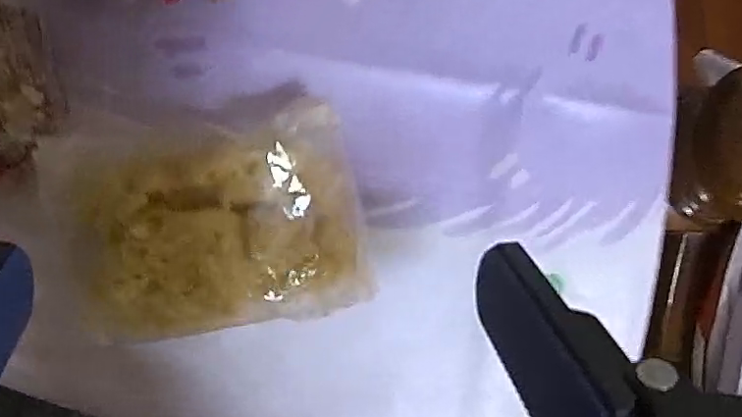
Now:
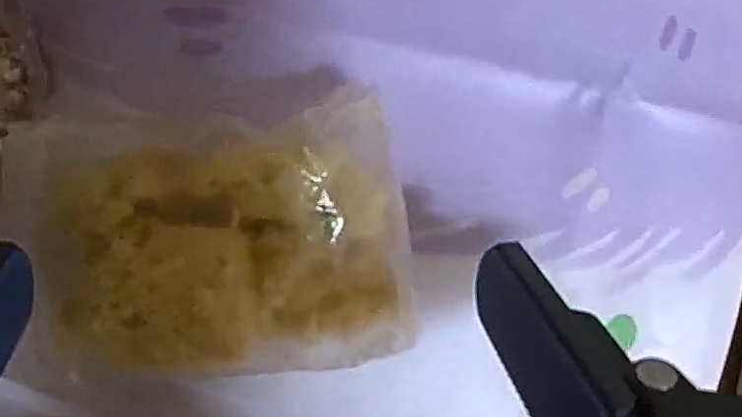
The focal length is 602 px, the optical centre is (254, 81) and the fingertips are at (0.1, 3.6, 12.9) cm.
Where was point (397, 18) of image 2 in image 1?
[347, 39]
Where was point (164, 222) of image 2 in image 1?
[171, 209]
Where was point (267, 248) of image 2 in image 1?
[254, 224]
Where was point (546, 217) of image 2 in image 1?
[477, 194]
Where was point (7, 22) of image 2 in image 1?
[30, 55]
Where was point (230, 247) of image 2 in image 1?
[225, 224]
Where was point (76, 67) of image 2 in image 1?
[85, 90]
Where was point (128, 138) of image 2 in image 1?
[137, 146]
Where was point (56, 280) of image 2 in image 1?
[83, 262]
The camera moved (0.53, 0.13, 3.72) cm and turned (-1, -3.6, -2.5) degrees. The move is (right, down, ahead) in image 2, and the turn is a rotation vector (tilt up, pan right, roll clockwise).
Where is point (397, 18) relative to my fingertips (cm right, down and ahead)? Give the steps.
Same point in image 1: (347, 39)
Lens distortion: too large to triangulate
Estimated depth ≈ 15.2 cm
Right of the camera = (x - centre x) · depth / focal length = (397 - 254) · 15.2 / 602 = 3.6 cm
Down from the camera = (y - centre y) · depth / focal length = (18 - 81) · 15.2 / 602 = -1.6 cm
Offset = (right, down, depth) - fingertips = (3.6, -1.6, 15.2) - (0.1, 3.6, 12.9) = (3.5, -5.2, 2.3) cm
Between the fingers? no
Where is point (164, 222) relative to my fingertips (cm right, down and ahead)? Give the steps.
Same point in image 1: (171, 209)
Lens distortion: small
With the camera's turn undone = (171, 209) rotated by (1, 3.6, 2.5) degrees = (204, 194)
Parallax in x = 204 - 164 = 40 px
Pixels from centre = 204 - 254 = -50 px
Depth = (focal length · move right - pixels from centre · move ahead) / parallax = (602 · 0.53 - (-50) · 3.72) / 40 = (319.06 - (-186)) / 40 = 505.06 / 40 = 12.6 cm
Right of the camera = (x - centre x) · depth / focal length = (164 - 254) · 12.6 / 602 = -1.9 cm
Down from the camera = (y - centre y) · depth / focal length = (222 - 81) · 12.6 / 602 = 3.0 cm
Offset = (right, down, depth) - fingertips = (-1.9, 3.0, 12.6) - (0.1, 3.6, 12.9) = (-2.0, -0.6, -0.3) cm
Between the fingers? maybe
